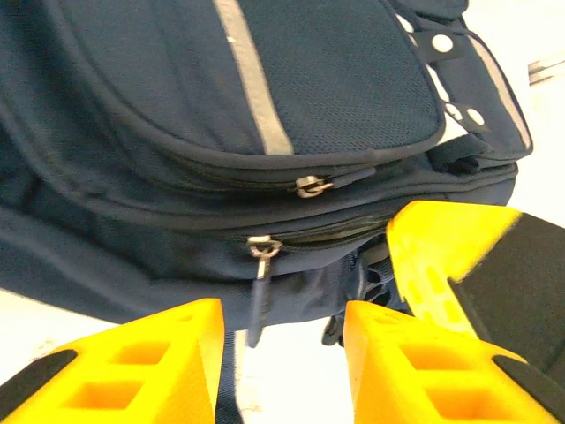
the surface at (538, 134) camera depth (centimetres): 60.9
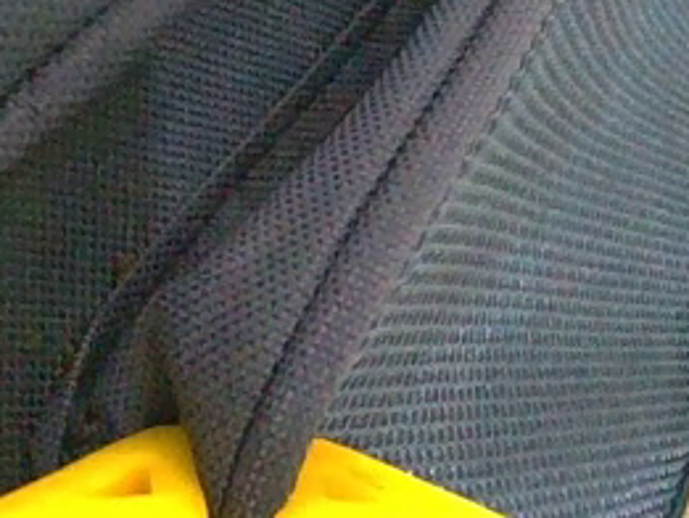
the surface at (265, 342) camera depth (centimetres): 8.2
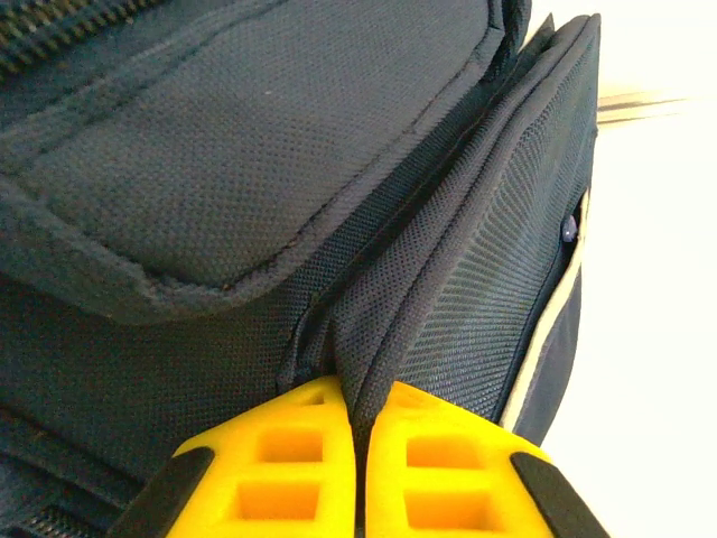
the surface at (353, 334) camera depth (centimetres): 8.3
